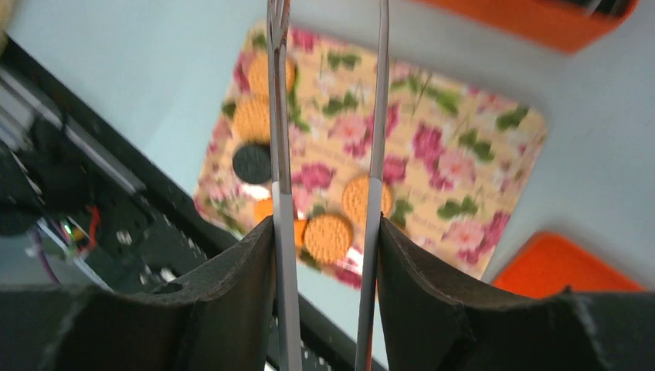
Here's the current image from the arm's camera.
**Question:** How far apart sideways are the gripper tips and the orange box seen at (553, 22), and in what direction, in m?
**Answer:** Roughly 0.173 m right for the orange box seen at (553, 22).

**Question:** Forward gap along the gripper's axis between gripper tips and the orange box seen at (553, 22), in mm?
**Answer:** About 174 mm along the axis.

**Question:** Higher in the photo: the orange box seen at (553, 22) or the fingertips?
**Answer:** In the photo, the orange box seen at (553, 22) appears higher than the fingertips.

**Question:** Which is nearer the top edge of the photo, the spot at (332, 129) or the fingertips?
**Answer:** The spot at (332, 129) is closer to the top edge than the fingertips.

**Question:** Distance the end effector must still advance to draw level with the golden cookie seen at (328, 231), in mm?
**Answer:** I'd say 90 mm.

